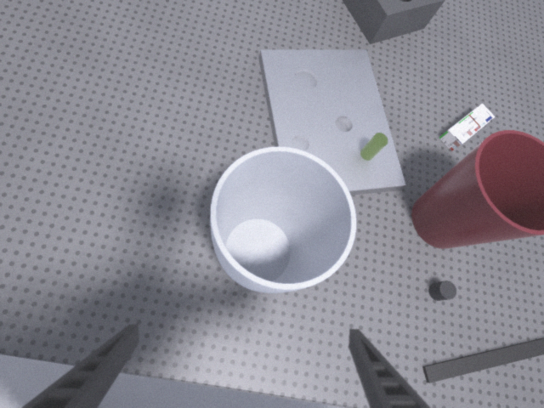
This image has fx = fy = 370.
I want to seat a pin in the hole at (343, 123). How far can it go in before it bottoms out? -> ~0.4 inches
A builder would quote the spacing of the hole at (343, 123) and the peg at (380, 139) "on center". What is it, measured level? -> ~1.5 inches
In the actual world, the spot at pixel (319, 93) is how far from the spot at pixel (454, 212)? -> ~6.9 inches
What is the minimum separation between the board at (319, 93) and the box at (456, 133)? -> ~2.5 inches
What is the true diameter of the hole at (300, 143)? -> ~0.7 inches
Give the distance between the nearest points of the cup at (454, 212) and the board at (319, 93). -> ~0.7 inches
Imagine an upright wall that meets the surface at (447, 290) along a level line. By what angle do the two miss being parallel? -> ~90 degrees
